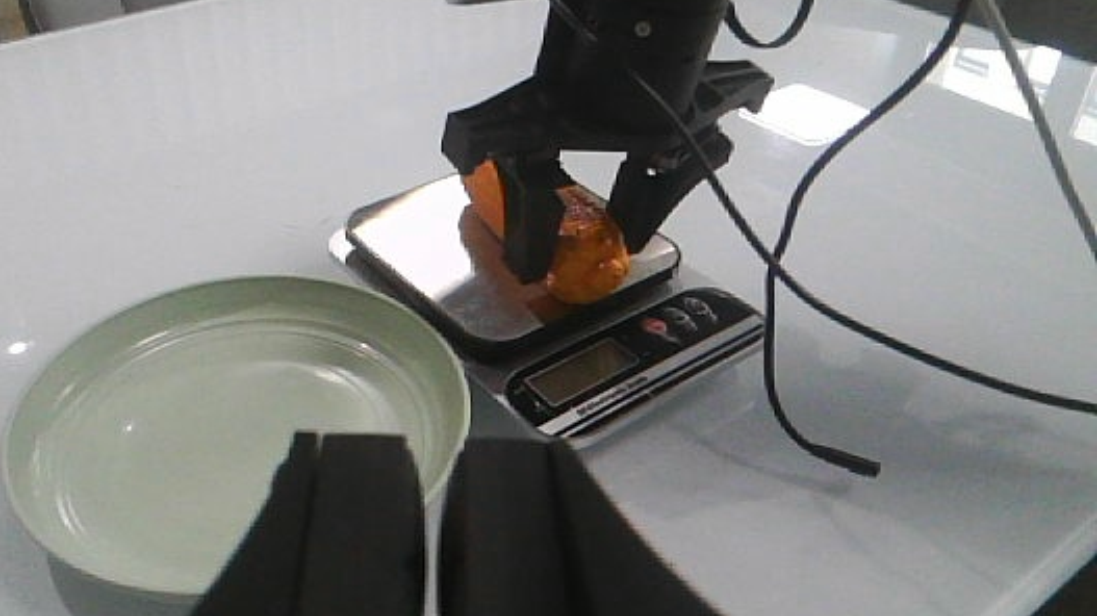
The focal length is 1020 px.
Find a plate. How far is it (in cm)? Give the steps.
Pixel: (150, 433)
Edges: (17, 513), (437, 335)
Size in the image = √((437 − 17)² + (513 − 335)²) = 456 px
Physical size ≈ 19.4 cm
Depth = focal length × physical size ÷ size in the image = 1020 × 19.4 ÷ 456 = 43.4 cm
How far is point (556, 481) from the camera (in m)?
0.10
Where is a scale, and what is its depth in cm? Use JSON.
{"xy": [577, 369], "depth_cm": 47.2}
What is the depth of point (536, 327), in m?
0.48
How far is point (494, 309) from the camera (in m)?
0.49
